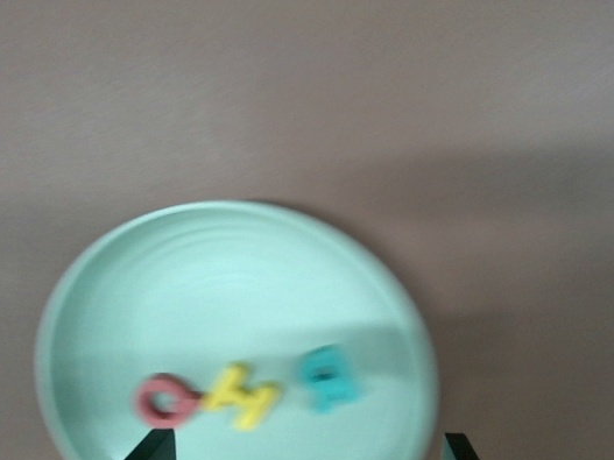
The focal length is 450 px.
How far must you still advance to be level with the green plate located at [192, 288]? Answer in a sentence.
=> Counting only the direction the gripper points, the green plate located at [192, 288] is ahead of the jaw tips by 3.1 in.
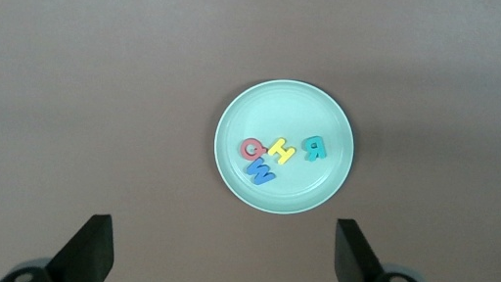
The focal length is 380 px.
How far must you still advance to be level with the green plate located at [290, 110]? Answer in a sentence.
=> Counting only the direction the gripper points, the green plate located at [290, 110] is ahead of the jaw tips by 15.6 in.
